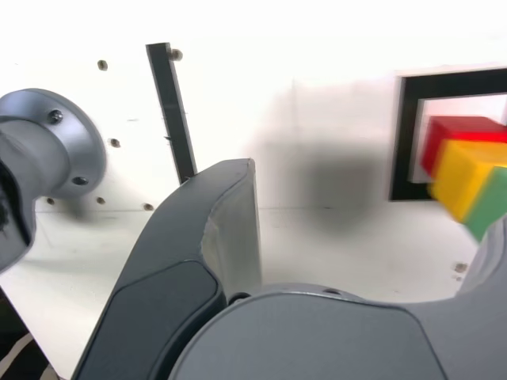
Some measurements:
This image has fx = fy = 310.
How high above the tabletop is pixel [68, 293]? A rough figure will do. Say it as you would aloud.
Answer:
Zero centimetres.
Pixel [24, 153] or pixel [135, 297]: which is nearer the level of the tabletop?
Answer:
Pixel [24, 153].
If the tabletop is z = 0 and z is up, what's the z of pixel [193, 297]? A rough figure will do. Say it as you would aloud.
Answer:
Twenty centimetres.
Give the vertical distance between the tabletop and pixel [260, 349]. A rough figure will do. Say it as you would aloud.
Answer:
Twenty-two centimetres.
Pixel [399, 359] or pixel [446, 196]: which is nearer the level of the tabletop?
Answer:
Pixel [446, 196].
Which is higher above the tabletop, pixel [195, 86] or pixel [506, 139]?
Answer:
Pixel [506, 139].
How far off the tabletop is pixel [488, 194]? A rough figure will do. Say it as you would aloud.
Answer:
Nine centimetres.
